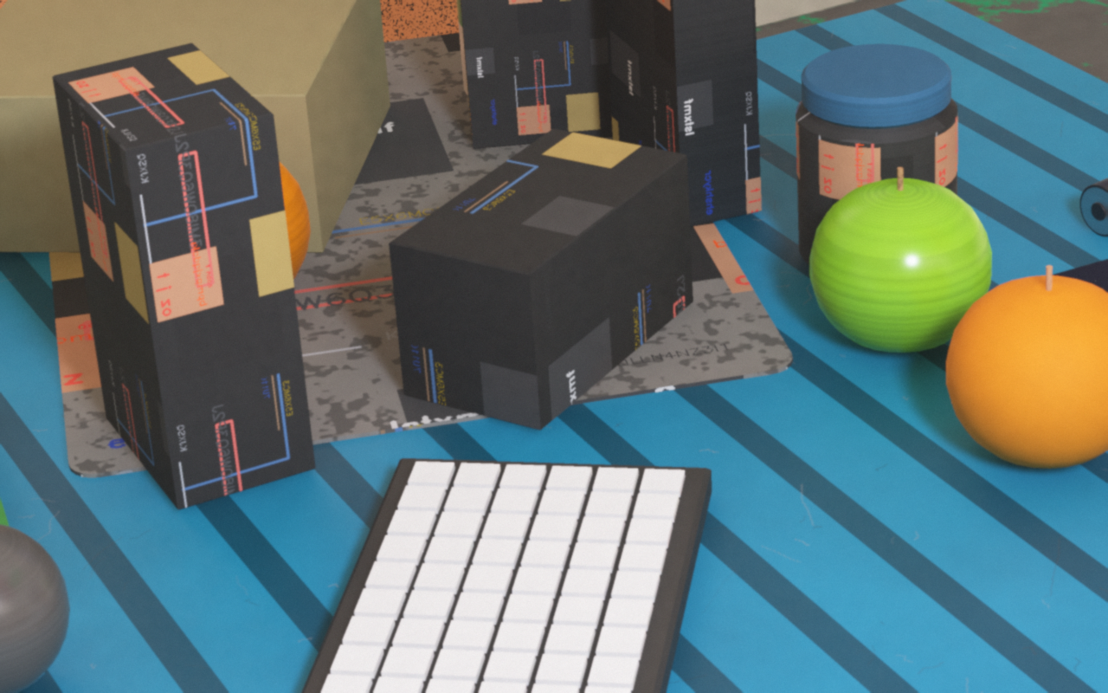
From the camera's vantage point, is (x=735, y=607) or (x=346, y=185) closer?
(x=735, y=607)

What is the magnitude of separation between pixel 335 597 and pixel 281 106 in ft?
1.044

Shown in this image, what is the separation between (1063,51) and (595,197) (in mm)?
2781

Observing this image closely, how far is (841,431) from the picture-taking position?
46.24 inches

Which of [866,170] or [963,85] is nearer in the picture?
[866,170]

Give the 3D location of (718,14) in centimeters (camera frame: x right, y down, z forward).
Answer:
(7.7, -15.6, 130.9)

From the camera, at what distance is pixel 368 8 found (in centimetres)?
145.2

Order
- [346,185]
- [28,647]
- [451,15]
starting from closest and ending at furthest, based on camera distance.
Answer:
[28,647]
[346,185]
[451,15]

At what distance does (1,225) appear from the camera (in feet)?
4.496

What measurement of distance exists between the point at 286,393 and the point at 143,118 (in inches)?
5.18

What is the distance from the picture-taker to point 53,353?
128.3 cm

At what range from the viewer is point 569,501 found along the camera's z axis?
3.628ft

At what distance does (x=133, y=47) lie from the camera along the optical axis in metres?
1.383

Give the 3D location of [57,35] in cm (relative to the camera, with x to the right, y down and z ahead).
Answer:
(-25.1, -15.7, 140.3)

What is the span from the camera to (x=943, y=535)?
1.098 metres

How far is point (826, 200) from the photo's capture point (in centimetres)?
127.4

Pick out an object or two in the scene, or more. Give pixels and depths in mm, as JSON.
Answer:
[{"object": "box", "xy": [543, 276], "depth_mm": 1161}]

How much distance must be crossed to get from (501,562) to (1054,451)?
0.227 m
